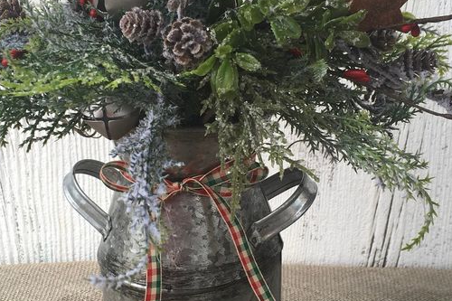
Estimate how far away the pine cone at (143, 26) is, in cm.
59.2
